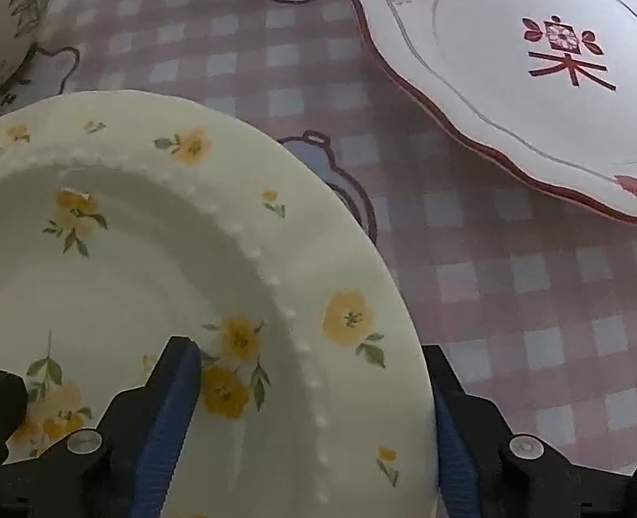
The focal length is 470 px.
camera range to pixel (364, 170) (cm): 15
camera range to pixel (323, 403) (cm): 10
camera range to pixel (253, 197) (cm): 11
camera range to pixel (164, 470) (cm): 8
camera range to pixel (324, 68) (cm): 17
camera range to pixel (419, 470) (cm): 9
